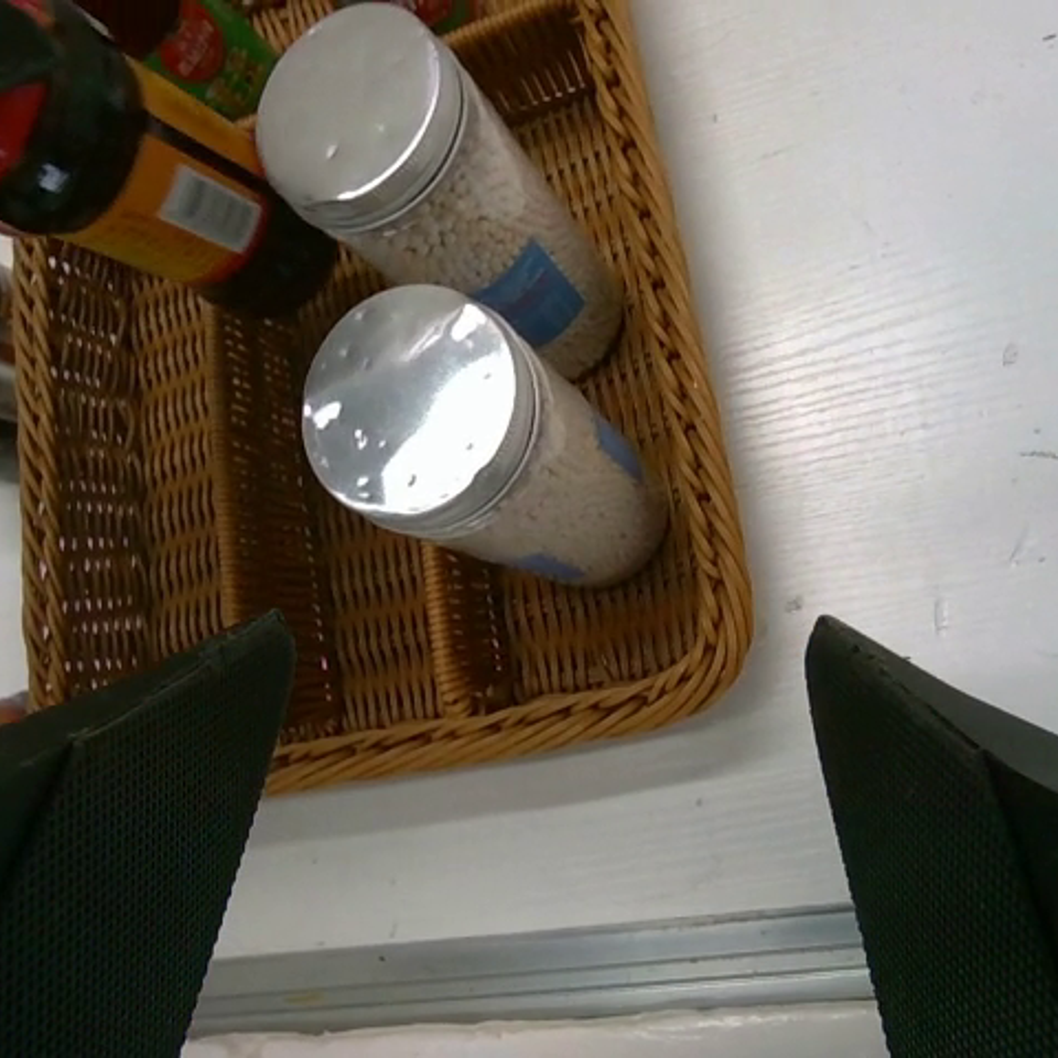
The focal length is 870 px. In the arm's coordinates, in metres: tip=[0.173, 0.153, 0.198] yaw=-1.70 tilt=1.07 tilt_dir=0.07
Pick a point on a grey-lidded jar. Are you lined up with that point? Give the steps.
Grey-lidded jar: at (439, 428)
Spot straight below the gripper: (700, 656)
Error right in the image ≈ -0.039 m
Error up in the image ≈ 0.048 m
Image right, in the arm's axes = (cos(yaw), sin(yaw)) = (cos(-1.70), sin(-1.70)) = (-0.129, -0.992)
Image up, in the arm's axes = (-sin(yaw), cos(yaw)) = (0.992, -0.129)
Move = error right × image right + error up × image up = -0.039 × (-0.129, -0.992) + 0.048 × (0.992, -0.129) = (0.053, 0.032) m
Goal = tip + move = (0.173, 0.153) + (0.053, 0.032) = (0.226, 0.185) m
Length of the move = √(0.053² + 0.032²) = 0.062 m
Lined up (within 0.02 m)? 0.062 ≥ 0.02, so no
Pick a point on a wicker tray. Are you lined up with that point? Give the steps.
Wicker tray: at (179, 519)
Spot straight below the gripper: (700, 656)
Error right in the image ≈ -0.259 m
Error up in the image ≈ 0.065 m
Image right, in the arm's axes = (cos(yaw), sin(yaw)) = (cos(-1.70), sin(-1.70)) = (-0.129, -0.992)
Image up, in the arm's axes = (-sin(yaw), cos(yaw)) = (0.992, -0.129)
Move = error right × image right + error up × image up = -0.259 × (-0.129, -0.992) + 0.065 × (0.992, -0.129) = (0.098, 0.249) m
Goal = tip + move = (0.173, 0.153) + (0.098, 0.249) = (0.271, 0.402) m
Length of the move = √(0.098² + 0.249²) = 0.268 m
Lined up (within 0.02 m)? 0.268 ≥ 0.02, so no
